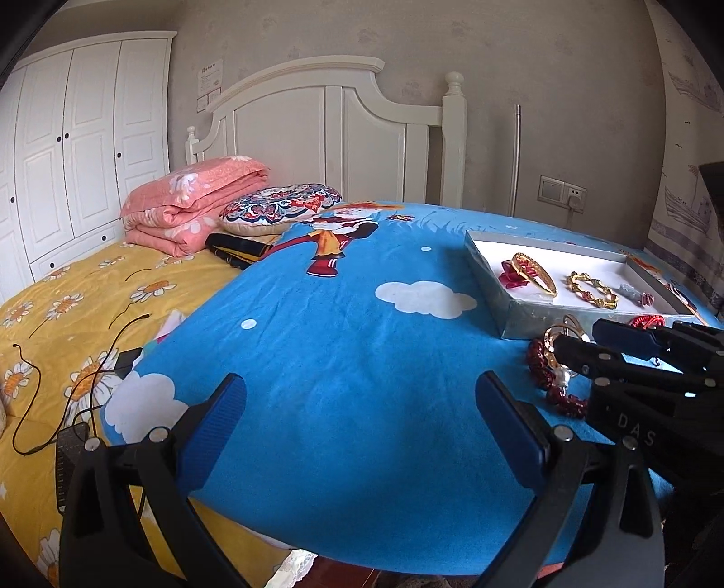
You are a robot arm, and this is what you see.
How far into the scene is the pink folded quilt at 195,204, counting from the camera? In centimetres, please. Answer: 81.8 centimetres
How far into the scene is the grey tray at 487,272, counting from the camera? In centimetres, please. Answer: 22.2 centimetres
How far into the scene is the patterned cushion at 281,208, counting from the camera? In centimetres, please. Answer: 67.2 centimetres
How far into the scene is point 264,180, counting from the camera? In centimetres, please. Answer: 113.0 centimetres
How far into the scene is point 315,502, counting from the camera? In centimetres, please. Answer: 9.5 centimetres
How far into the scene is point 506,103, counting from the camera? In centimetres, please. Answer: 65.2 centimetres
